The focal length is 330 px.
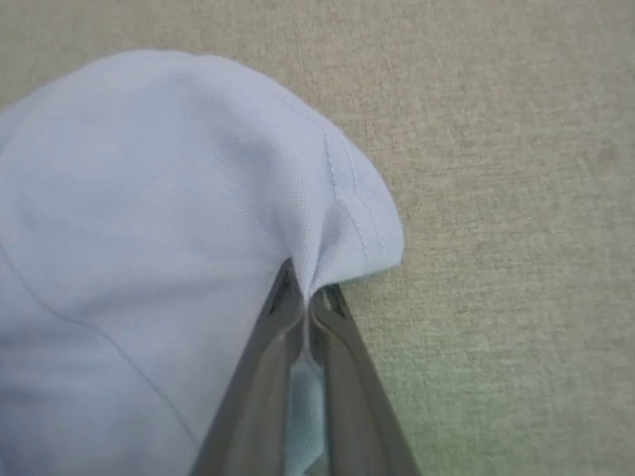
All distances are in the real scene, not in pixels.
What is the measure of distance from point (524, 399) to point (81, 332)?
145mm

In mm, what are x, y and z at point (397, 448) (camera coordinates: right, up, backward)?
(13, -33, -52)

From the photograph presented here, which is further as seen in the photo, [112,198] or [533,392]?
[112,198]

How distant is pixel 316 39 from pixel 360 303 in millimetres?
106

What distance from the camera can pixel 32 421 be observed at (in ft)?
0.350

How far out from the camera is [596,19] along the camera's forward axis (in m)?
0.123

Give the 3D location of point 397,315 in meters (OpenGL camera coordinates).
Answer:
(0.025, -0.024, -0.103)

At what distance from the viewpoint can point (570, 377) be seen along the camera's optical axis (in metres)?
0.096

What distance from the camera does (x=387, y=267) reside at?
0.105m

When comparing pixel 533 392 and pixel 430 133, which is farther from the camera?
pixel 430 133

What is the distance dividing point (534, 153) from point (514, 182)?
12 millimetres

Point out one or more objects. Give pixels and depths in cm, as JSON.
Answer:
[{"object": "garment", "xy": [147, 198], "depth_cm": 11.7}]

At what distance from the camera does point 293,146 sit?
0.345 ft

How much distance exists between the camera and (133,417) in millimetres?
106

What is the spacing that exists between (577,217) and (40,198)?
0.603ft

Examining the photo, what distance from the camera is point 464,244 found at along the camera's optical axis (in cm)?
10.7

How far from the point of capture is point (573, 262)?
0.103m
